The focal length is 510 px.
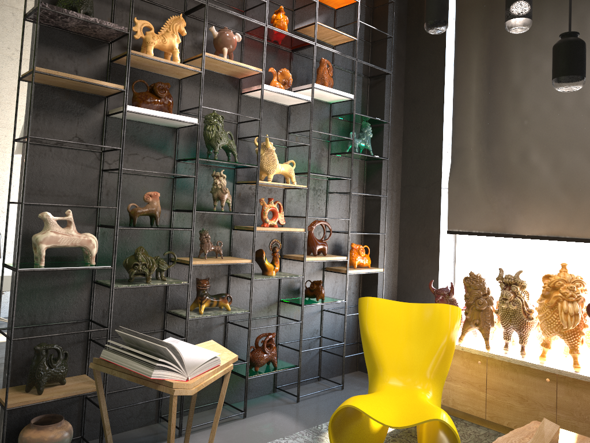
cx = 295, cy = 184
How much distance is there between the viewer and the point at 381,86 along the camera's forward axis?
4763mm

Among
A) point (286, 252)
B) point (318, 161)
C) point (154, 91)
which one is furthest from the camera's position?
point (318, 161)

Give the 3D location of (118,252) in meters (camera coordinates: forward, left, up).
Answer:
(3.16, 1.09, -0.42)

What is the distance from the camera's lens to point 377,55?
483 centimetres

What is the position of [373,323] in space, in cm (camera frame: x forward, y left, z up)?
(322, -49, -88)

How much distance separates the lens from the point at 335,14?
454cm

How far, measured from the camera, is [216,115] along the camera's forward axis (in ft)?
11.2

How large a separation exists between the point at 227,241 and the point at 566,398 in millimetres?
2404

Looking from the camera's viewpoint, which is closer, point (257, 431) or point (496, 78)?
point (257, 431)

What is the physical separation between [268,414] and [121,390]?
103cm

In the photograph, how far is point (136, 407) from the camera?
3229 millimetres

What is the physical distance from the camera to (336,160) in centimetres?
453

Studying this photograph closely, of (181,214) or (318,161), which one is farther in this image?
(318,161)

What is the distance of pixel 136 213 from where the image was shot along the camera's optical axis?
3.06 metres

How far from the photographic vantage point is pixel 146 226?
3.01m

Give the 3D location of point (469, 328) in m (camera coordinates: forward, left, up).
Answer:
(3.61, -1.24, -1.02)

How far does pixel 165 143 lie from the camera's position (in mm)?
3390

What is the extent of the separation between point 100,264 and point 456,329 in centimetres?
215

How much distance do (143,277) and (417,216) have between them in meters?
2.57

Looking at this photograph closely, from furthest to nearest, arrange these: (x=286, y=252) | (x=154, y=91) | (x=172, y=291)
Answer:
(x=286, y=252), (x=172, y=291), (x=154, y=91)

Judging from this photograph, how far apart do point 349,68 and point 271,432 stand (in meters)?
3.06

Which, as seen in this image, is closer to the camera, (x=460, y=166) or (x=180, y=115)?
(x=180, y=115)

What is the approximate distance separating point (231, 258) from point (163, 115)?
110 centimetres
